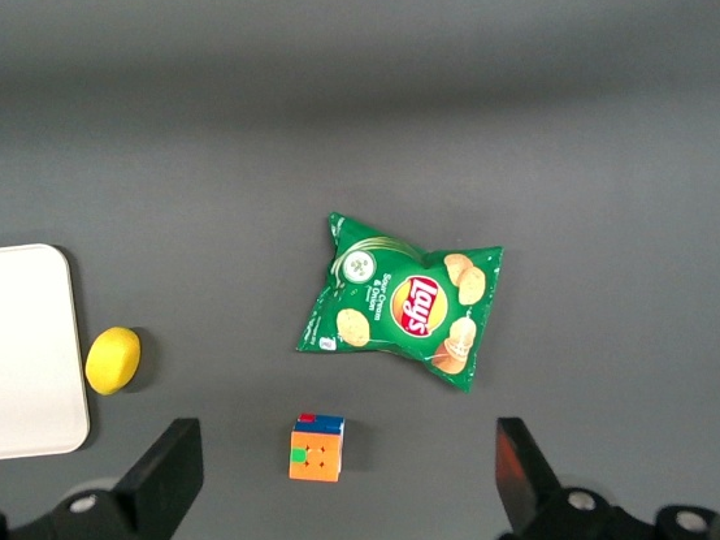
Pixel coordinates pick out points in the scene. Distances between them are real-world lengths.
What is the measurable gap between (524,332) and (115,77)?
0.561 metres

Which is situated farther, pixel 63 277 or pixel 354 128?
pixel 63 277

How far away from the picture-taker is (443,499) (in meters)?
0.613

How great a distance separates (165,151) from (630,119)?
1.743 ft

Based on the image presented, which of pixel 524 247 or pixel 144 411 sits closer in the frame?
pixel 524 247

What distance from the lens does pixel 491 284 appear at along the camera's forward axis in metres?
0.544

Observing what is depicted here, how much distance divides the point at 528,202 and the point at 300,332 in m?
0.303

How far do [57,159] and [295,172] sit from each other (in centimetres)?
28.7

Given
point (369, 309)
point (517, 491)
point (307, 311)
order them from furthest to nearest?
point (307, 311) > point (369, 309) > point (517, 491)

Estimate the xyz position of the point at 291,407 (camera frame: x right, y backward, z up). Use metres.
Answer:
(-0.081, -0.624, -0.164)

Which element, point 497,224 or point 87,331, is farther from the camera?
point 87,331

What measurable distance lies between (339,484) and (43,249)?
451 mm

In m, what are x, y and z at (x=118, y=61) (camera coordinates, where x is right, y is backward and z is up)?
(-0.282, -0.608, 0.244)

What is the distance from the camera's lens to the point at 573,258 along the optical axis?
575mm

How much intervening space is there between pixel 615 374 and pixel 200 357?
48.3 cm

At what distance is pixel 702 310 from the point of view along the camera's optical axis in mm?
571

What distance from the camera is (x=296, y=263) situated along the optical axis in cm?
60.8

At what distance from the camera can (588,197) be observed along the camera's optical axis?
569 millimetres

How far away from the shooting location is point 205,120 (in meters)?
0.602

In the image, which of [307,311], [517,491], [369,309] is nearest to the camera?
[517,491]

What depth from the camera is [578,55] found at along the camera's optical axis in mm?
557

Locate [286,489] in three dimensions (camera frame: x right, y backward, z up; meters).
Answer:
(-0.087, -0.632, -0.262)

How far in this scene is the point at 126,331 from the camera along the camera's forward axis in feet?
2.031
